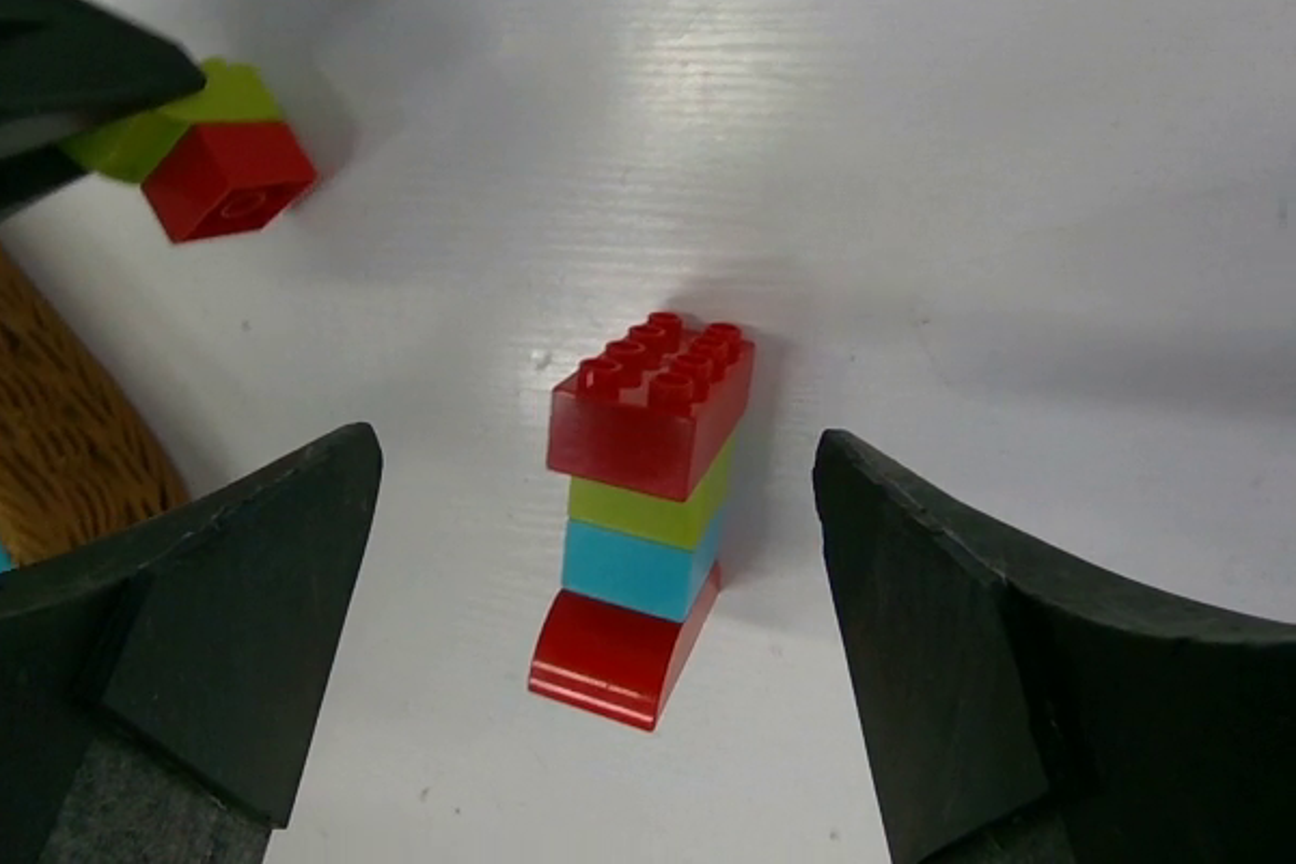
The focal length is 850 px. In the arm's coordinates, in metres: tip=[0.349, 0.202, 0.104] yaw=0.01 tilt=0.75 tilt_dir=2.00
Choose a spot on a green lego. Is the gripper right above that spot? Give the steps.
Green lego: at (609, 507)
Going straight down, the gripper lands at: (646, 406)
Error right in the picture ≈ -0.012 m
Error up in the picture ≈ -0.028 m
Picture right, in the arm's axes = (cos(yaw), sin(yaw)) = (cos(0.01), sin(0.01)) = (1.000, 0.010)
Picture up, in the arm's axes = (-sin(yaw), cos(yaw)) = (-0.010, 1.000)
Move = error right × picture right + error up × picture up = -0.012 × (1.000, 0.010) + (-0.028) × (-0.010, 1.000) = (-0.012, -0.028) m
Goal = tip + move = (0.349, 0.202) + (-0.012, -0.028) = (0.337, 0.174) m
Length of the move = √((-0.012)² + (-0.028)²) = 0.030 m
Lined up (within 0.02 m)? 0.030 ≥ 0.02, so no
